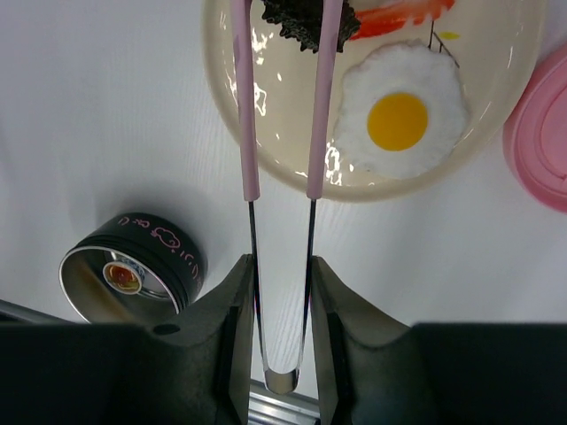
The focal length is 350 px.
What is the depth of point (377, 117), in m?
0.238
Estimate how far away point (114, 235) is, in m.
0.292
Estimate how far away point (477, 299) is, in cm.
31.3
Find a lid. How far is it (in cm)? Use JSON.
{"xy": [536, 126], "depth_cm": 22.9}
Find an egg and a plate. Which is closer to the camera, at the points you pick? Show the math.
Egg: pixel (402, 119), depth ≈ 23.5 cm
Plate: pixel (494, 39), depth ≈ 20.9 cm
Compare the depths: 20.9 < 23.5
Closer to the camera: plate
